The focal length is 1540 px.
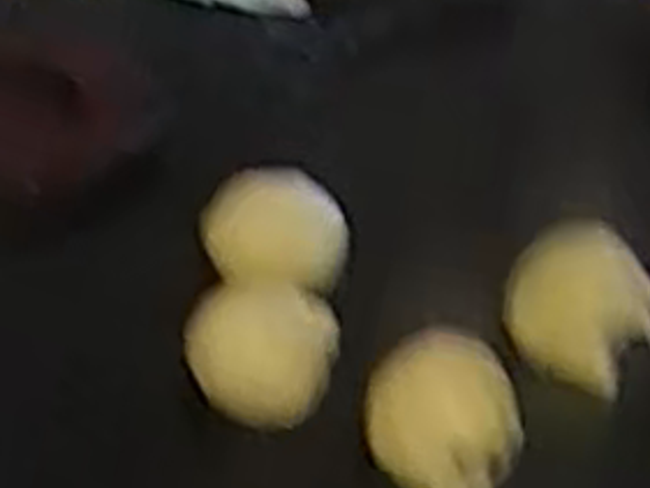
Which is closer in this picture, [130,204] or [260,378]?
[260,378]

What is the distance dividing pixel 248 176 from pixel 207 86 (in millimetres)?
121

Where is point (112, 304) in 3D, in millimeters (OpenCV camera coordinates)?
(-129, 36, 924)

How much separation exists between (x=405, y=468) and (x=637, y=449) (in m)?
0.274

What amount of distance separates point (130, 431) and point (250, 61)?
0.836ft

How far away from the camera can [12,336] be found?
0.914 metres

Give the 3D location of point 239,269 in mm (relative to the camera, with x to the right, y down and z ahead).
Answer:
(-46, 14, 831)

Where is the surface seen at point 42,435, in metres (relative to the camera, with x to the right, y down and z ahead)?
(-0.169, 0.116, 0.914)

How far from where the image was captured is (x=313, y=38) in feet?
3.357

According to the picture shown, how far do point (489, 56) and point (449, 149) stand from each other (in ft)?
0.276

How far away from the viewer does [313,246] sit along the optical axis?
0.841m

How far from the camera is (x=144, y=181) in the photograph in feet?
3.075

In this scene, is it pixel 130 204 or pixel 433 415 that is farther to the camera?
pixel 130 204

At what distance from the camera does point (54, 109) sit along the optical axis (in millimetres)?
931

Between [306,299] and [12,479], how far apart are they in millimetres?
227

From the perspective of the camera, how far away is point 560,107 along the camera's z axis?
40.62 inches

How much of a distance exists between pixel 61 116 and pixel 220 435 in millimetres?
217

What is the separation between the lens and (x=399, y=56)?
1.030 m

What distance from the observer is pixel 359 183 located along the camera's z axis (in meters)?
0.958

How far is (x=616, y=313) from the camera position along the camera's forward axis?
0.851 metres
